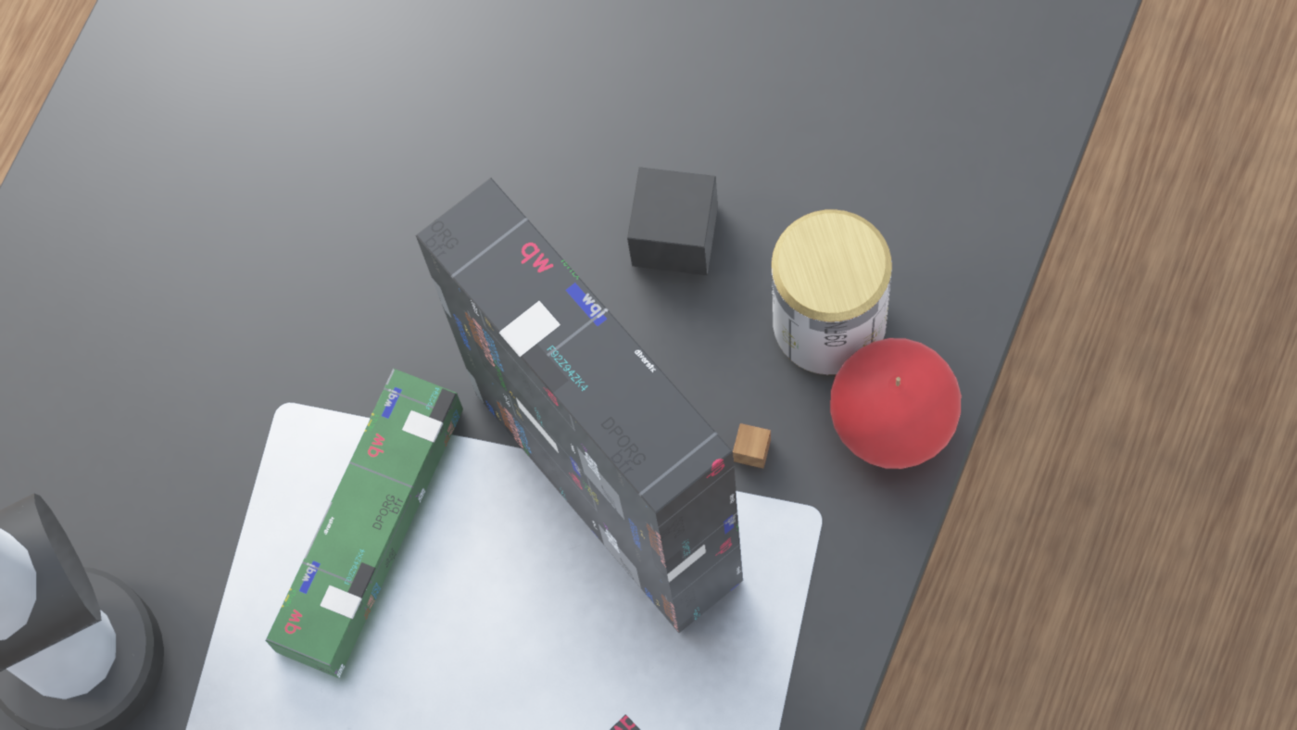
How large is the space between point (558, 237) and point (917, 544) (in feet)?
1.04

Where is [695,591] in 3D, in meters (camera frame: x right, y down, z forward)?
(0.028, 0.138, 1.535)

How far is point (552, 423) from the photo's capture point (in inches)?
56.48

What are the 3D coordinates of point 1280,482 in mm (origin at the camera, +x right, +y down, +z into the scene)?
(601, 111, 2398)

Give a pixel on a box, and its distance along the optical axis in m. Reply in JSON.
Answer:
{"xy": [587, 405], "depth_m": 1.352}

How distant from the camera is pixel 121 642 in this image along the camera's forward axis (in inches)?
62.16

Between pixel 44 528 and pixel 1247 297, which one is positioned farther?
pixel 1247 297

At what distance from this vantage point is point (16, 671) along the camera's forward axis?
1.50m

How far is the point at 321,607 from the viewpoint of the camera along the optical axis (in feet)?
5.18

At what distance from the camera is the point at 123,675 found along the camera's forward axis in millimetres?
1572

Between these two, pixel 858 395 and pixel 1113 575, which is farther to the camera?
pixel 1113 575

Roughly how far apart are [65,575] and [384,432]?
0.885 feet

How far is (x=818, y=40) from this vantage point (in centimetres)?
172.6

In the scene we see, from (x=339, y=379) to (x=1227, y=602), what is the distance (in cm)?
104.3

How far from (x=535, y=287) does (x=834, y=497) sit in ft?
1.08

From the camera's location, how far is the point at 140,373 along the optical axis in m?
1.67

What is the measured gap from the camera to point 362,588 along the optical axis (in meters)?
1.58

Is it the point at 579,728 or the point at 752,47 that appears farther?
the point at 752,47
